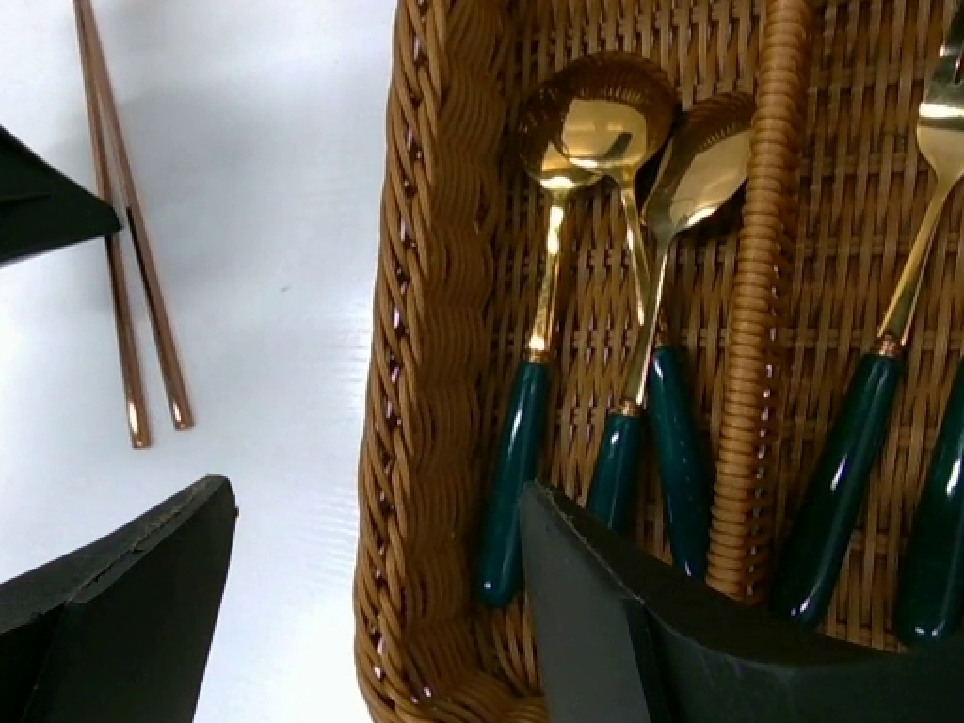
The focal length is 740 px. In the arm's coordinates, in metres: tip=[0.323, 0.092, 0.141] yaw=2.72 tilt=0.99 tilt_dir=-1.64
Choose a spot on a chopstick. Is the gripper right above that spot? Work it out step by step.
Chopstick: at (162, 330)
Where the gripper would land: (544, 465)
Gap right in the picture ~ -0.183 m
Gap up in the picture ~ 0.057 m
Picture right, in the arm's axes = (cos(yaw), sin(yaw)) = (cos(2.72), sin(2.72)) = (-0.912, 0.409)
Picture up, in the arm's axes = (-sin(yaw), cos(yaw)) = (-0.409, -0.912)
Move = gap right * picture right + gap up * picture up = -0.183 * (-0.912, 0.409) + 0.057 * (-0.409, -0.912) = (0.144, -0.127) m
New position = tip + move = (0.323, 0.092) + (0.144, -0.127) = (0.467, -0.035) m
Distance to move = sqrt(0.144**2 + (-0.127)**2) = 0.192 m
Lined up (within 0.02 m)? 0.192 >= 0.02, so no
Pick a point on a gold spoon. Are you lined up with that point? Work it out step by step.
Gold spoon: at (543, 113)
Where the gripper would land: (544, 465)
Gap right in the picture ~ 0.002 m
Gap up in the picture ~ 0.117 m
Picture right, in the arm's axes = (cos(yaw), sin(yaw)) = (cos(2.72), sin(2.72)) = (-0.912, 0.409)
Picture up, in the arm's axes = (-sin(yaw), cos(yaw)) = (-0.409, -0.912)
Move = gap right * picture right + gap up * picture up = 0.002 * (-0.912, 0.409) + 0.117 * (-0.409, -0.912) = (-0.050, -0.106) m
New position = tip + move = (0.323, 0.092) + (-0.050, -0.106) = (0.273, -0.014) m
Distance to move = sqrt((-0.050)**2 + (-0.106)**2) = 0.117 m
Lined up (within 0.02 m)? 0.117 >= 0.02, so no
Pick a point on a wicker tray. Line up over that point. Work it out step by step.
Wicker tray: at (776, 302)
Where the gripper would land: (544, 465)
Gap right in the picture ~ 0.072 m
Gap up in the picture ~ 0.043 m
Picture right, in the arm's axes = (cos(yaw), sin(yaw)) = (cos(2.72), sin(2.72)) = (-0.912, 0.409)
Picture up, in the arm's axes = (-sin(yaw), cos(yaw)) = (-0.409, -0.912)
Move = gap right * picture right + gap up * picture up = 0.072 * (-0.912, 0.409) + 0.043 * (-0.409, -0.912) = (-0.083, -0.010) m
New position = tip + move = (0.323, 0.092) + (-0.083, -0.010) = (0.240, 0.082) m
Distance to move = sqrt((-0.083)**2 + (-0.010)**2) = 0.084 m
Lined up to begin with (within 0.02 m)? 0.084 >= 0.02, so no
